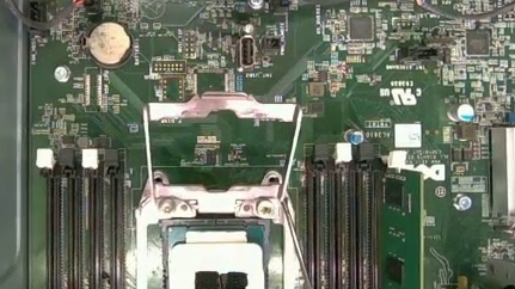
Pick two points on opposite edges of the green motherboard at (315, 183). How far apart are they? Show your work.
Real span ≈ 22.8 cm
Edge pixels: (29, 173), (505, 190)
Apparent span = √((505 - 29)² + (190 - 173)²) = 476 px
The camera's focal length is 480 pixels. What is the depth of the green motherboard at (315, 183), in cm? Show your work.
Depth = focal length × real span / apparent span = 480 × 22.8 / 476 = 23.0 cm
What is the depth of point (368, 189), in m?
0.225
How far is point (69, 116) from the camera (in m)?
0.230
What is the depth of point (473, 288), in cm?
21.0
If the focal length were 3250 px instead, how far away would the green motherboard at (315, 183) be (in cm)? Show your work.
Depth = focal length × real span / apparent span = 3250 × 22.8 / 476 = 155.7 cm
